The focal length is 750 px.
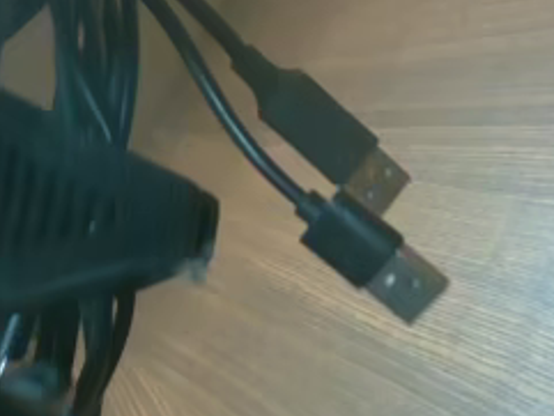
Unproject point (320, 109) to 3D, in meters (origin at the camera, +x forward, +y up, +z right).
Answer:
(0.157, 0.021, 0.009)

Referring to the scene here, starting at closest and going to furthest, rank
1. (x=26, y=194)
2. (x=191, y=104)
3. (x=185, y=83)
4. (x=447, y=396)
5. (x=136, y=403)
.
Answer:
(x=26, y=194) < (x=447, y=396) < (x=136, y=403) < (x=191, y=104) < (x=185, y=83)

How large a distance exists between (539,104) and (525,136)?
20mm

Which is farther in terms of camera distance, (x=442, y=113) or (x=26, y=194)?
(x=442, y=113)

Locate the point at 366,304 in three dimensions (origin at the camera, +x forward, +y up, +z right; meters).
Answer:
(0.456, -0.060, 0.056)

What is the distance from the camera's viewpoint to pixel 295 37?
727 mm

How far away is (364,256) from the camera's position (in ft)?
0.475

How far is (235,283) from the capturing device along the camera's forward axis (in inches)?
23.53

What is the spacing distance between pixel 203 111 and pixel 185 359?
1.046 ft

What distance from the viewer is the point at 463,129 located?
0.459 m

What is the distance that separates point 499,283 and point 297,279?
182 mm

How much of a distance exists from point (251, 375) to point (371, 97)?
0.731ft

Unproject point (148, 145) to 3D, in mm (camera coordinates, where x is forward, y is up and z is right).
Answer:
(925, 75, -155)

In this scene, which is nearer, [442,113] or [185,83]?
[442,113]

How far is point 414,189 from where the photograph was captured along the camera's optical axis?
47.0 cm

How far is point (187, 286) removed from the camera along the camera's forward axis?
0.660 meters

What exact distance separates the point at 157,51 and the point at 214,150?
0.764 feet

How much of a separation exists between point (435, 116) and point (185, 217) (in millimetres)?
365

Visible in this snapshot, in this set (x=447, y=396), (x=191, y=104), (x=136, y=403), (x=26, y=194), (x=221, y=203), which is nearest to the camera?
(x=26, y=194)

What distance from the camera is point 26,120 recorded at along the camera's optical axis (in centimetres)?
14.8

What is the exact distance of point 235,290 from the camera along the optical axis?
0.592 meters

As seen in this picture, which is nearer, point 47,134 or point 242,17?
point 47,134

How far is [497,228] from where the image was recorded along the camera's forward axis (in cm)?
39.7
